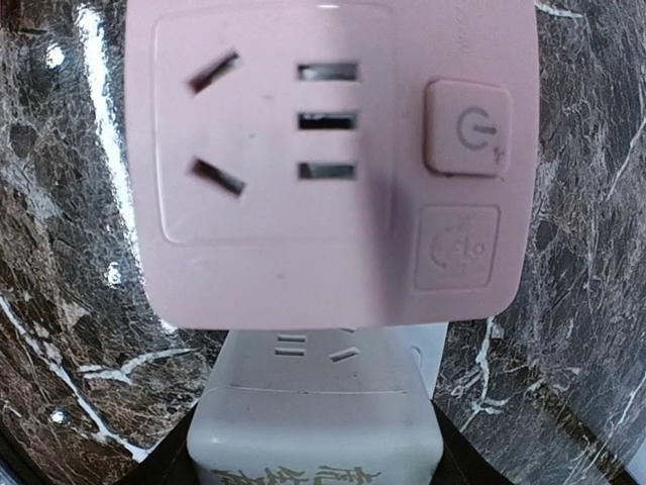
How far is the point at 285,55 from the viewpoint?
0.04m

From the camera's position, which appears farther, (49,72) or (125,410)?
(125,410)

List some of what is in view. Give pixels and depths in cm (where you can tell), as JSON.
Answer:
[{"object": "pink cube", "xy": [323, 162], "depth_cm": 5.1}, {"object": "grey-white plug block", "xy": [318, 404]}]

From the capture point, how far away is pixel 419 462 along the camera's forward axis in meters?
0.07

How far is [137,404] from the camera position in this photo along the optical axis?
6.22 inches

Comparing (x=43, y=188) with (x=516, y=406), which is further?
(x=516, y=406)

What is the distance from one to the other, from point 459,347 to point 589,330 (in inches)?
4.66

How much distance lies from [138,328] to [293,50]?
0.14 m

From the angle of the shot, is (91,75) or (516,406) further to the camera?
(516,406)

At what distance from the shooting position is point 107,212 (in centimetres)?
12.7

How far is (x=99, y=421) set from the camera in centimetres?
16.0

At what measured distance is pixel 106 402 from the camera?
0.512ft

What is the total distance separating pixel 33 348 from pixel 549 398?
0.34 m

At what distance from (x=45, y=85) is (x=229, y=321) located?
13.5cm

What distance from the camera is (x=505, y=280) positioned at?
0.06 metres

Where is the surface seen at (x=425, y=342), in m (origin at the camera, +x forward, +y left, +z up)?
(0.160, -0.055, -0.048)

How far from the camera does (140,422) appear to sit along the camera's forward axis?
16.2 cm

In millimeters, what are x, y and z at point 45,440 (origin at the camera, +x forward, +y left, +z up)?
(162, 186, -136)
